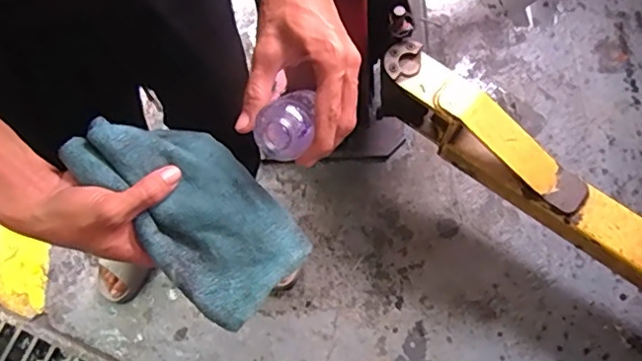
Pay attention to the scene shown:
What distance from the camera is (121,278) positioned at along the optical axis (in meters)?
1.325

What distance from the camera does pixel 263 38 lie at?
425mm

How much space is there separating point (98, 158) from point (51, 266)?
1122 mm

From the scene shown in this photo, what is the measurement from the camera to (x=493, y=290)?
4.204 feet

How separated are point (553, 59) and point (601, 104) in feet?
0.565

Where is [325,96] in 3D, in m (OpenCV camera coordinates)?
(0.003, -0.063, 0.415)

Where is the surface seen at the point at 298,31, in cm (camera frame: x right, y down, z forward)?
(-1.7, -11.3, 41.7)

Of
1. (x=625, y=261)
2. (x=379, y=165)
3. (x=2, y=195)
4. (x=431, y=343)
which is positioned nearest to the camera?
(x=2, y=195)

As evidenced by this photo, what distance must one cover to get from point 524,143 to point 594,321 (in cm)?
46.8

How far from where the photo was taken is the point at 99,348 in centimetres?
132.9

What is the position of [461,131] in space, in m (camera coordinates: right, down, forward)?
(0.281, -0.097, 1.104)

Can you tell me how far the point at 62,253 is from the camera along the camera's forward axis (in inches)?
56.11

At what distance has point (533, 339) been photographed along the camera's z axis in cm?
123.9

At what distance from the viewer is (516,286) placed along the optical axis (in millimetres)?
1282

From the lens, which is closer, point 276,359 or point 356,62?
point 356,62

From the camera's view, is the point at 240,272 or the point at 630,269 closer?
the point at 240,272

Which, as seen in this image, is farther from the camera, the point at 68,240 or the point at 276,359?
the point at 276,359

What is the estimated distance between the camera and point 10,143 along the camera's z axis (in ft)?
1.470

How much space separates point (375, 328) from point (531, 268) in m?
0.393

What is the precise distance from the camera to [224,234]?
0.464 metres

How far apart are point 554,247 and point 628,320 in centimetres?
21.8

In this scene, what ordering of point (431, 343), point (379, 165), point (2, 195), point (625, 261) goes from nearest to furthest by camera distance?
point (2, 195) → point (625, 261) → point (431, 343) → point (379, 165)

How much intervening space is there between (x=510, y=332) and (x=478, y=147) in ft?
1.478
